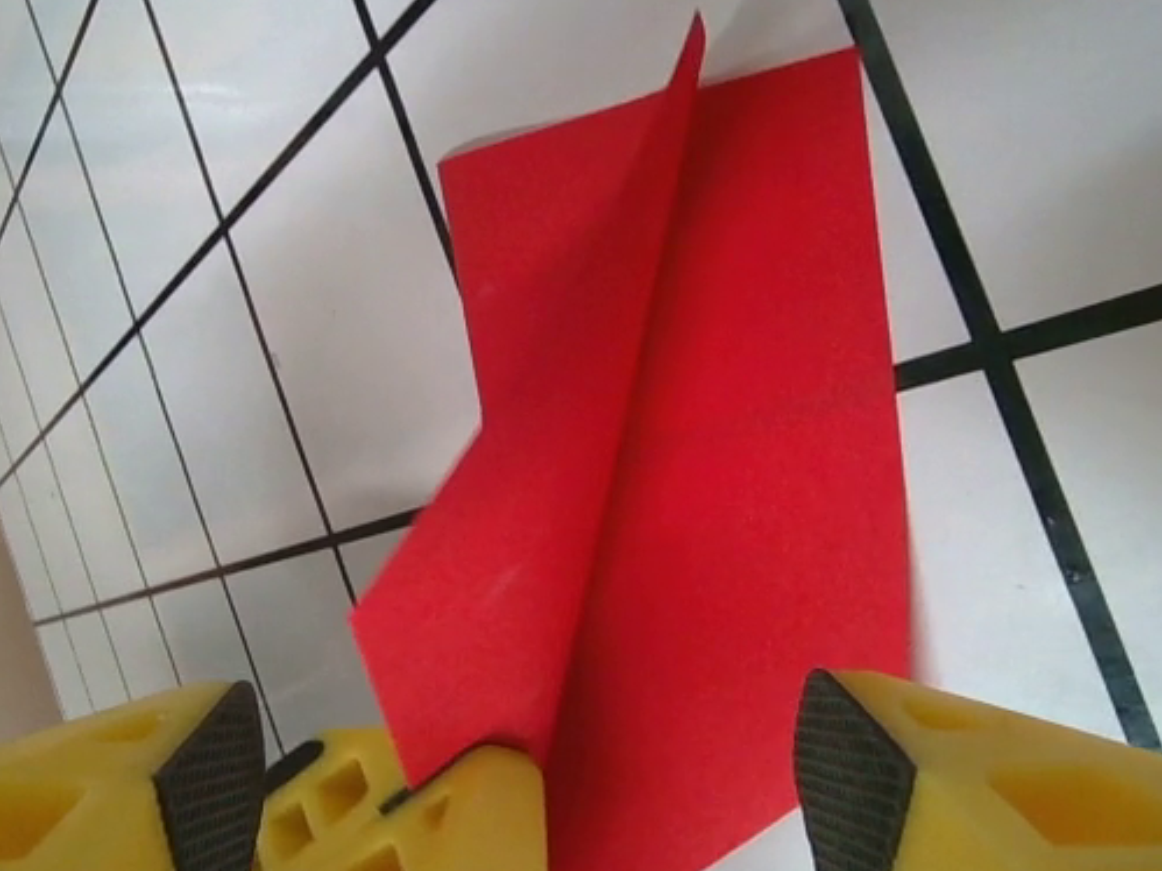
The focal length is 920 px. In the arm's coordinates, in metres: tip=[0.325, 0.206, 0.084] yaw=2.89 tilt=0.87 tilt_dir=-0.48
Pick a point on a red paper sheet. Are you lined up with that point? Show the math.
Red paper sheet: at (662, 536)
Where the gripper would land if lowered vertically: (884, 520)
Error right in the image: about -0.039 m
Error up in the image: about -0.015 m
Image right, in the arm's axes = (cos(yaw), sin(yaw)) = (cos(2.89), sin(2.89)) = (-0.969, 0.249)
Image up, in the arm's axes = (-sin(yaw), cos(yaw)) = (-0.249, -0.969)
Move = error right * image right + error up * image up = -0.039 * (-0.969, 0.249) + (-0.015) * (-0.249, -0.969) = (0.042, 0.005) m
Goal = tip + move = (0.325, 0.206) + (0.042, 0.005) = (0.367, 0.211) m
Length of the move = sqrt(0.042^2 + 0.005^2) = 0.042 m
Lined up (within 0.02 m)? 0.042 >= 0.02, so no
